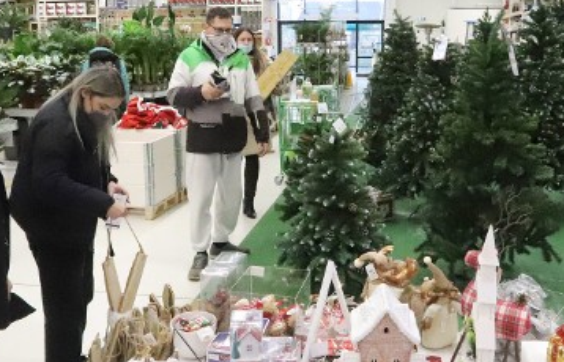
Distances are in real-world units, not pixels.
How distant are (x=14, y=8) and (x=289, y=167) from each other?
5.34m

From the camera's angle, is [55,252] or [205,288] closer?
[55,252]

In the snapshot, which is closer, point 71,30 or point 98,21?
point 71,30

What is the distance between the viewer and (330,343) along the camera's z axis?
95.2 inches

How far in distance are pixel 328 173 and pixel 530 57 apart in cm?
280

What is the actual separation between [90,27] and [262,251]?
7763mm

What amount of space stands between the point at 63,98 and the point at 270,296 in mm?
1058

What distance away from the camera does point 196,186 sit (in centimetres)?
445

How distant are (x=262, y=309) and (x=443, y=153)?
1.79 meters

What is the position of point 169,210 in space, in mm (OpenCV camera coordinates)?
(-971, 253, 6294)

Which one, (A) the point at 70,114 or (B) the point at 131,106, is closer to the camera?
(A) the point at 70,114

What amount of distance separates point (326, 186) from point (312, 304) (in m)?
1.01

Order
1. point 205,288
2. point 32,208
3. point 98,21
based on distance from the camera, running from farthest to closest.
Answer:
point 98,21 > point 205,288 > point 32,208

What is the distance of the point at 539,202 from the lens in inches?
153

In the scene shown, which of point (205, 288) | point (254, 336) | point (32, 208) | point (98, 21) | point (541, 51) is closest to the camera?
point (254, 336)

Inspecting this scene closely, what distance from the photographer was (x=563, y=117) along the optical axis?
221 inches

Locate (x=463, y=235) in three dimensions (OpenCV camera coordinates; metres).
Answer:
(1.02, 0.31, 4.03)

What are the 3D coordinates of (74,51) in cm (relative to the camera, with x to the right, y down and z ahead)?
(-213, -134, 755)

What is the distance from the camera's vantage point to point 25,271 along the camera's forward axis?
4.74 metres

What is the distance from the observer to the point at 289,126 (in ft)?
22.9

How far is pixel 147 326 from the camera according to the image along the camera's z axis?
2.73m

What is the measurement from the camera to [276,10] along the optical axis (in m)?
22.0

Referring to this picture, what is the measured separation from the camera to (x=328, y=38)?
38.9 feet
